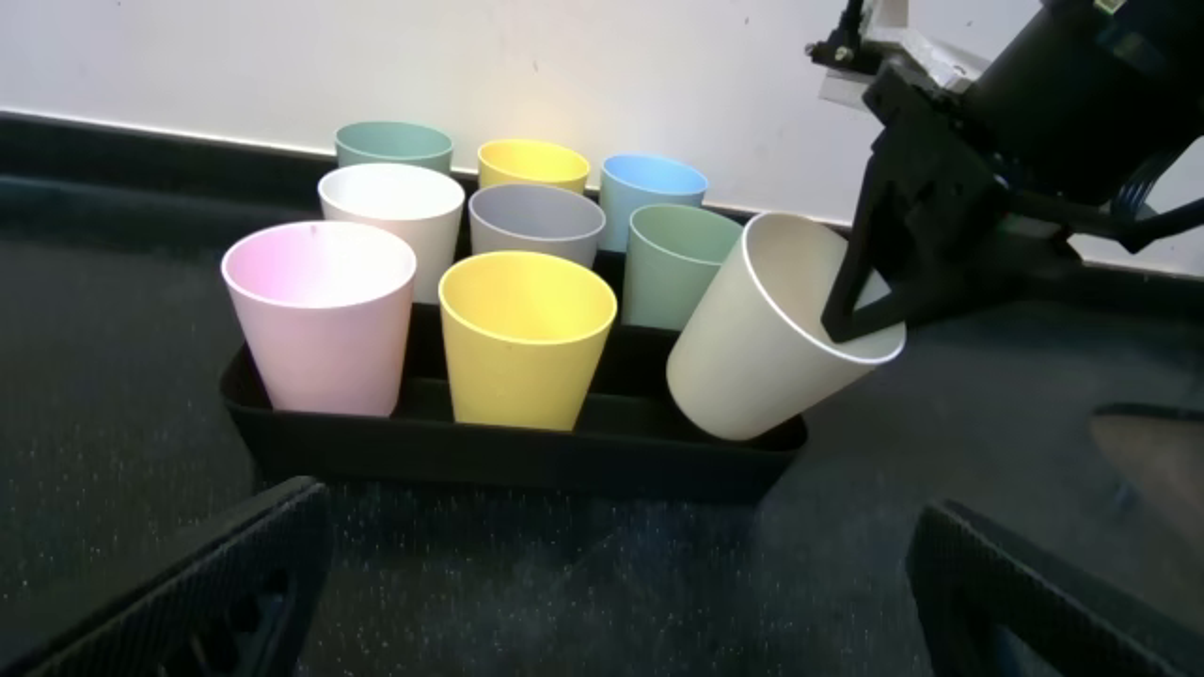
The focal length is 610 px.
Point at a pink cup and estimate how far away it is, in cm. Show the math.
Position in the image: (320, 273)
Opposite edges: (310, 411), (321, 222)
Apparent size = sqrt((321 - 310)^2 + (411 - 222)^2) = 189 px
Actual size ≈ 8.8 cm
Depth = focal length * actual size / apparent size = 610 * 8.8 / 189 = 28.4 cm
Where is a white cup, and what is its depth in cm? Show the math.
Position in the image: (759, 363)
Opposite edges: (723, 267), (816, 402)
Apparent size = sqrt((816 - 723)^2 + (402 - 267)^2) = 164 px
Actual size ≈ 6.8 cm
Depth = focal length * actual size / apparent size = 610 * 6.8 / 164 = 25.3 cm
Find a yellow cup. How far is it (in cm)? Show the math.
Position in the image: (529, 303)
Opposite edges: (517, 426), (531, 252)
Apparent size = sqrt((531 - 517)^2 + (426 - 252)^2) = 175 px
Actual size ≈ 8.3 cm
Depth = focal length * actual size / apparent size = 610 * 8.3 / 175 = 28.9 cm
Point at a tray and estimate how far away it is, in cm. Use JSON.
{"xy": [636, 452], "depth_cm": 27.7}
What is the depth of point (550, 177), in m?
0.456
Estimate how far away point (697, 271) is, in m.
0.340
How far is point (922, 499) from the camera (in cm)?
33.2
